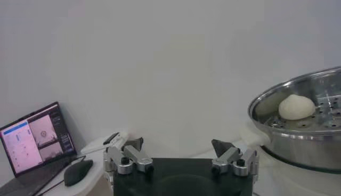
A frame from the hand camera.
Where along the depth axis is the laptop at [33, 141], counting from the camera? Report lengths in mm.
793 millimeters.
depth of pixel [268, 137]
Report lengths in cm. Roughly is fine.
34 centimeters.
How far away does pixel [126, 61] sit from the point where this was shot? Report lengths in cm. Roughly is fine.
70 centimeters.
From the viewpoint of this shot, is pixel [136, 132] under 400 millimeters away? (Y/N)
N.
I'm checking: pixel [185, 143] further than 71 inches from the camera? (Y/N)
N.
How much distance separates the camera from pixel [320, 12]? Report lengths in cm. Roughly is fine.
56 centimeters.
